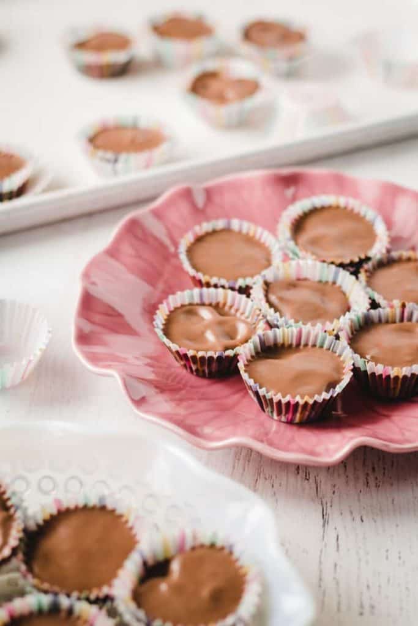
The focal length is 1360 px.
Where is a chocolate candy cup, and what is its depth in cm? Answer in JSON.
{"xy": [287, 401], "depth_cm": 50.6}
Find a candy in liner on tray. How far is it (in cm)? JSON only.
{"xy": [81, 548], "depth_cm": 45.0}
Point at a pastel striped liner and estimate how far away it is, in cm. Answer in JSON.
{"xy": [80, 503], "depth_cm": 46.5}
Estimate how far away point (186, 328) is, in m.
0.56
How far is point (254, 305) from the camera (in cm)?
56.7
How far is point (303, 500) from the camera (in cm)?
50.6
